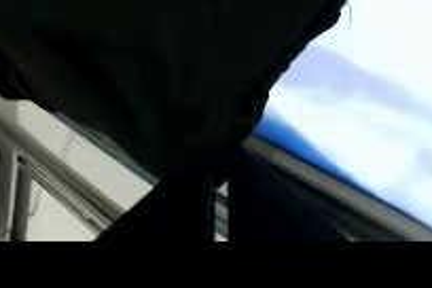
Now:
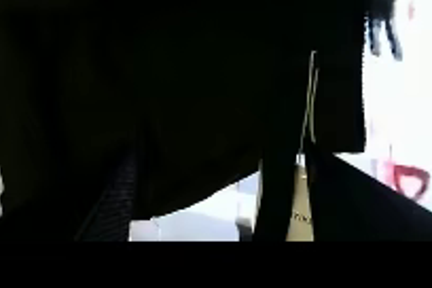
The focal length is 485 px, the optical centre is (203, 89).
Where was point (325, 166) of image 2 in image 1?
on the gripper
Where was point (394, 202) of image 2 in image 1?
on the gripper
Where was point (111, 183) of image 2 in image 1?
on the gripper
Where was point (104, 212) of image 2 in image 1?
on the gripper
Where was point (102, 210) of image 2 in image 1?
on the gripper
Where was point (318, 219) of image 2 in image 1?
on the gripper
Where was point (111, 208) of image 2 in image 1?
on the gripper
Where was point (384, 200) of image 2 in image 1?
on the gripper
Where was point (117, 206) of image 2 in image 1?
on the gripper
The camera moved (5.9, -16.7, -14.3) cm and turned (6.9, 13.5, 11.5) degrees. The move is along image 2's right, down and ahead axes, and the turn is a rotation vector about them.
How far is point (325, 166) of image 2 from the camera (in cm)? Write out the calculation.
Same point in image 1: it moves with the camera, so can't triangulate
Depth by eye ~ 14.1 cm
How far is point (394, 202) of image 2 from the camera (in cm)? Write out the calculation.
Same point in image 1: it moves with the camera, so can't triangulate
Depth by eye ~ 11.7 cm
